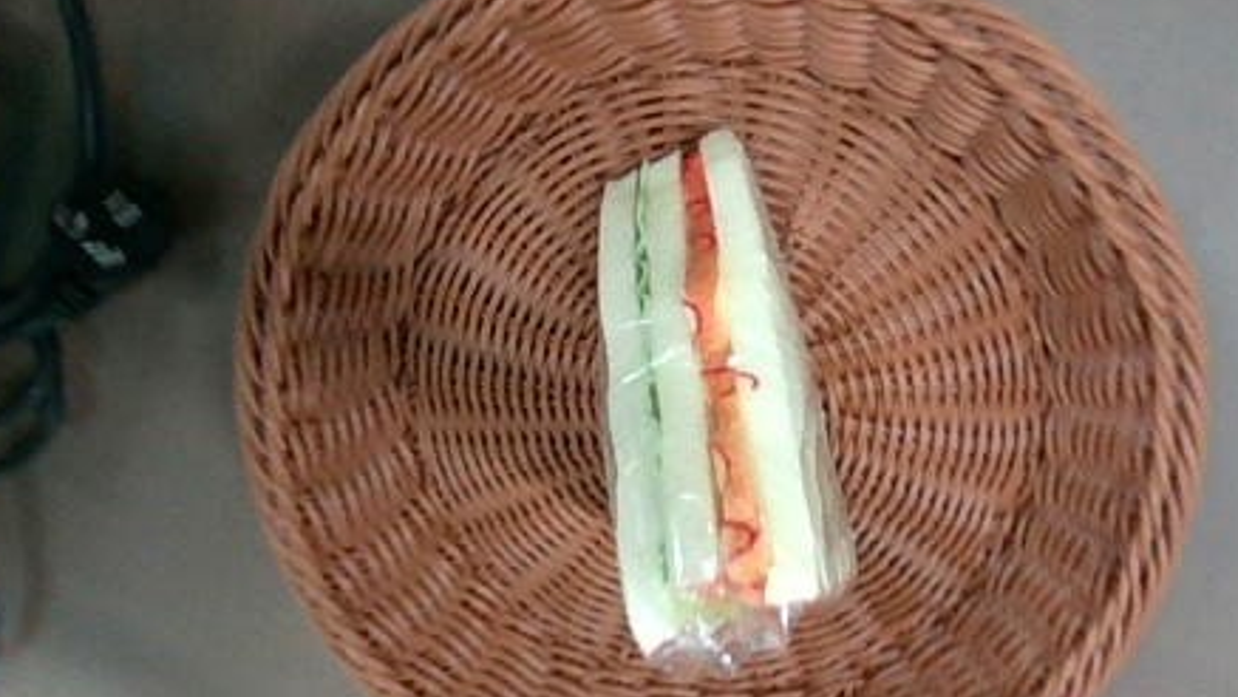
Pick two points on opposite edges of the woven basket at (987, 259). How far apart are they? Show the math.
Physical span ≈ 28.6 cm
Edges: (239, 383), (1202, 383)
Span in the image = 1202 − 239 = 963 px
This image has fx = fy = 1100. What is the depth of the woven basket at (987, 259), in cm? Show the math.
Depth = focal length × physical span / span in the image = 1100 × 28.6 / 963 = 32.7 cm
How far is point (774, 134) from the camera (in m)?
0.339
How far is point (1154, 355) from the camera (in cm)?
30.6
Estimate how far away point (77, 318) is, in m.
0.395
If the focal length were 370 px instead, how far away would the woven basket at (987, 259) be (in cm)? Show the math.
Depth = focal length × physical span / span in the image = 370 × 28.6 / 963 = 11.0 cm
